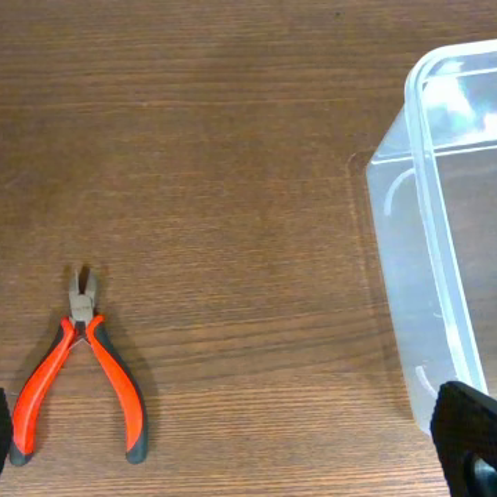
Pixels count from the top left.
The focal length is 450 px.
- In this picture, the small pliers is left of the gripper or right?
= left
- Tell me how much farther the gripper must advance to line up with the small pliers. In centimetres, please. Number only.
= 14.2
